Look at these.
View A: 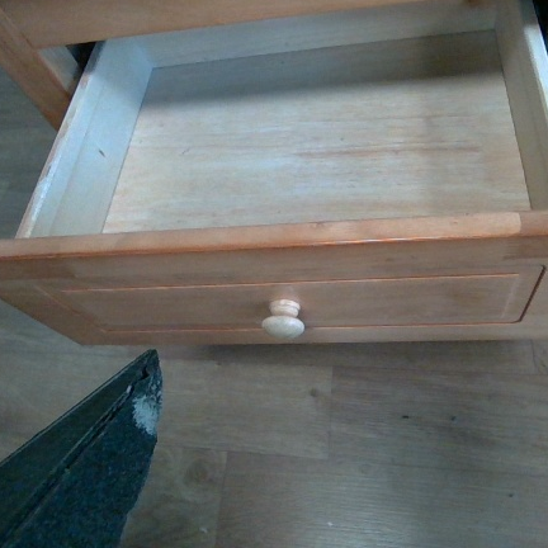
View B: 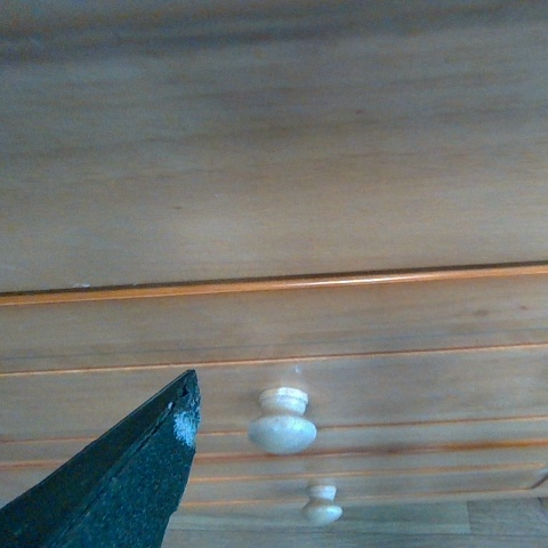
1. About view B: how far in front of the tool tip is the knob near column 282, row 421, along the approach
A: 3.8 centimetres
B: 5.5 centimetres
A
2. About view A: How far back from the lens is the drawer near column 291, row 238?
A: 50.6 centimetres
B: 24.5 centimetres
B
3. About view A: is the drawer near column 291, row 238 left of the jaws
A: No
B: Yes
B
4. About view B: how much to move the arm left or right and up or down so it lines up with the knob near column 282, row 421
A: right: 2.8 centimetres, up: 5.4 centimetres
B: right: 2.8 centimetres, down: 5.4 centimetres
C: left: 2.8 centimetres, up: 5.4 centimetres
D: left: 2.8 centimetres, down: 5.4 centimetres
D
